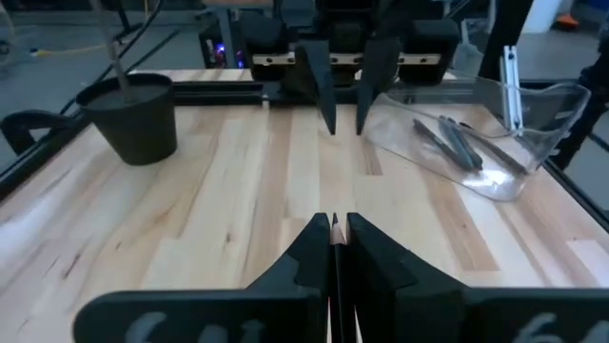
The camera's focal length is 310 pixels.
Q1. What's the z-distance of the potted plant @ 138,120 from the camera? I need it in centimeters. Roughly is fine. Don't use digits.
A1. Thirty-nine centimetres.

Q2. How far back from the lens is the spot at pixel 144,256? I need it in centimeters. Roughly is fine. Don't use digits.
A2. Thirty-two centimetres.

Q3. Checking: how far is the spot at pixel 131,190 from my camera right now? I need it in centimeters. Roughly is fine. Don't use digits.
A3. Forty centimetres.

